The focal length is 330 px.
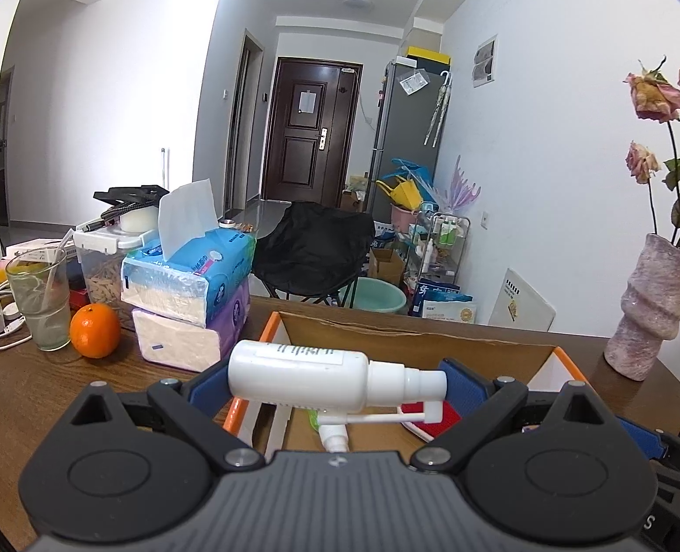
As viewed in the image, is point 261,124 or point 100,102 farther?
point 261,124

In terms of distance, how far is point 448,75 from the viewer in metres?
2.379

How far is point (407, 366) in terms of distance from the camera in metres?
0.333

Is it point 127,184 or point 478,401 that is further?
point 127,184

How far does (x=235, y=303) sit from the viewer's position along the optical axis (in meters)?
0.351

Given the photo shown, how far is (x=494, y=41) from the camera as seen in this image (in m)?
1.492

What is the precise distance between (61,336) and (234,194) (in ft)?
11.727

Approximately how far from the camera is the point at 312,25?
334.5 cm

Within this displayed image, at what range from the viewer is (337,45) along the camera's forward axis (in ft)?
11.900

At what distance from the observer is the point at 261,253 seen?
1472mm

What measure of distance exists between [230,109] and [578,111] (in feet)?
9.730

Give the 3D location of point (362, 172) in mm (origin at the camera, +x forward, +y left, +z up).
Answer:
(4386, -309, 1442)

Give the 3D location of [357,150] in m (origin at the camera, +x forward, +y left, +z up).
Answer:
(4.276, -0.247, 1.731)

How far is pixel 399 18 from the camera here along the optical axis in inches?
117.69

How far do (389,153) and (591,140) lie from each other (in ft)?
6.689

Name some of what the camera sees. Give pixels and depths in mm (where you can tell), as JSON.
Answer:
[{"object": "white spray bottle", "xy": [315, 375], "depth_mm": 127}, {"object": "cardboard box", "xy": [428, 344], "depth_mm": 323}, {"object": "glass", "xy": [39, 296]}]

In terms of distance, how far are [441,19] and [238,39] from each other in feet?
6.778

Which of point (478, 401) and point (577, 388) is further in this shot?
point (478, 401)
